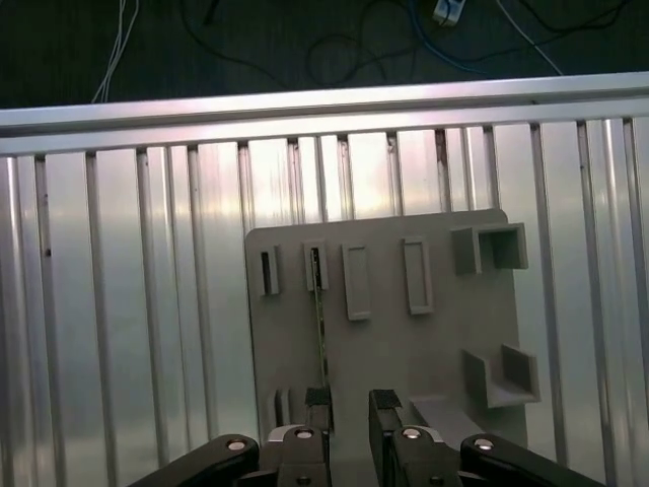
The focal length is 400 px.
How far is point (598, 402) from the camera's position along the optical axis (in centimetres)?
32.3

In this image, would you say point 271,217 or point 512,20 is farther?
point 512,20

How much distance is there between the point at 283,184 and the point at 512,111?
19.6cm

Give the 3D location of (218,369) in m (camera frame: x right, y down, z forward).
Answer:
(-0.081, 0.094, 0.313)

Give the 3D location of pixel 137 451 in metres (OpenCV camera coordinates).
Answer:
(-0.144, 0.158, 0.310)

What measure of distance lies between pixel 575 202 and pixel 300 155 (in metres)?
0.228

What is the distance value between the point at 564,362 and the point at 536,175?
0.154 metres

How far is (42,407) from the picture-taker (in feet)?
1.013

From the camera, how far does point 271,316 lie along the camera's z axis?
310mm

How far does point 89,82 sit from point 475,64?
110.6cm

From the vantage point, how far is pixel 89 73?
112.2cm

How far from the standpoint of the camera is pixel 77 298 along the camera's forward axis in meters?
0.311

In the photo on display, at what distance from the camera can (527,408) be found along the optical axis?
320mm

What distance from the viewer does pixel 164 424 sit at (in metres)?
0.311

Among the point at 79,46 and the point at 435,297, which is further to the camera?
the point at 79,46

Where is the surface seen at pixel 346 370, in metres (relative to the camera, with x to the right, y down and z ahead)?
(0.018, 0.093, 0.310)

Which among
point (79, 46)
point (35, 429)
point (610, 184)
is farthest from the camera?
point (79, 46)

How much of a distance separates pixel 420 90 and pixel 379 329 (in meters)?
0.193

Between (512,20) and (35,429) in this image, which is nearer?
(35,429)

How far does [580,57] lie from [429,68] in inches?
18.32

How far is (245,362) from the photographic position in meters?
0.313

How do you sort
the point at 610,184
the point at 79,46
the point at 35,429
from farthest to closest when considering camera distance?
the point at 79,46
the point at 610,184
the point at 35,429

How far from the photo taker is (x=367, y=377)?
31.0cm
